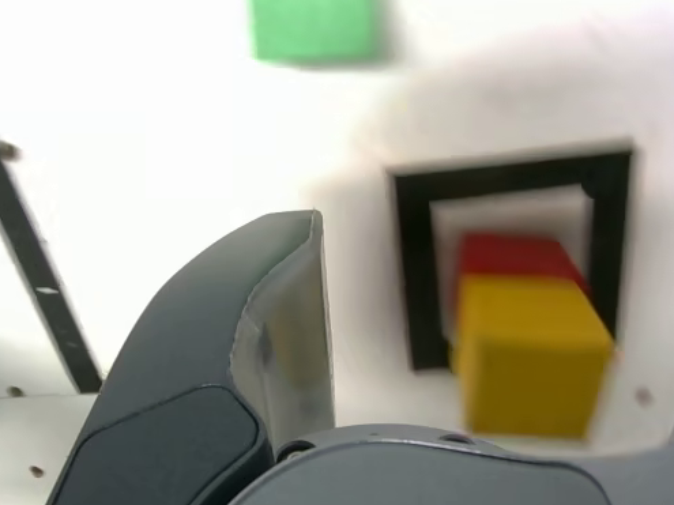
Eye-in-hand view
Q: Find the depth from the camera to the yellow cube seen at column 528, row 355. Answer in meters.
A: Close to 0.17 m.
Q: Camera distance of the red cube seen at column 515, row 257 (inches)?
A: 8 in or so.
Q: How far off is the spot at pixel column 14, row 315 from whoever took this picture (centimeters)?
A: 28 cm.
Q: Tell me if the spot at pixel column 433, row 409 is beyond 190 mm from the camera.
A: Yes
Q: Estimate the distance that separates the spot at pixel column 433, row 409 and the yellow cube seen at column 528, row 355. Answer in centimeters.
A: Close to 12 cm.
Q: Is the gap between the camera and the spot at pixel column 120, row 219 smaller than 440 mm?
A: Yes
